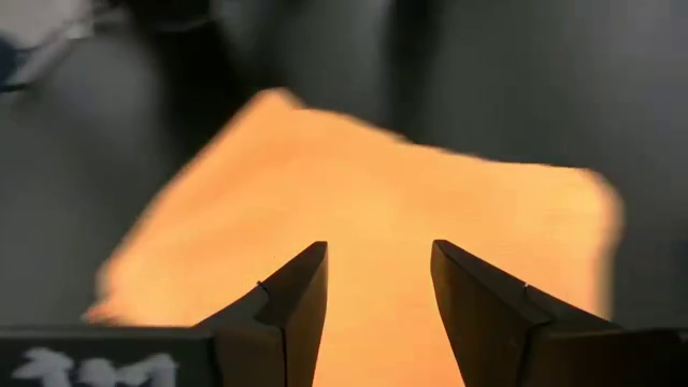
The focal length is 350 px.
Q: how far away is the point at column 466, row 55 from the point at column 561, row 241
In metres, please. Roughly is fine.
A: 0.18 metres
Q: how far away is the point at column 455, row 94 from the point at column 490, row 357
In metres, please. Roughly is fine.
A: 0.22 metres
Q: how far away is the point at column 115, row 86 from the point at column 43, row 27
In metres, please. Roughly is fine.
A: 0.17 metres
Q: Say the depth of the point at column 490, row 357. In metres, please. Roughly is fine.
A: 0.07 metres
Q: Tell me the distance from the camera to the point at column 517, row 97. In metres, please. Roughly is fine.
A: 0.25 metres
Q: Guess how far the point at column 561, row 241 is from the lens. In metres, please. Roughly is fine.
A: 0.17 metres
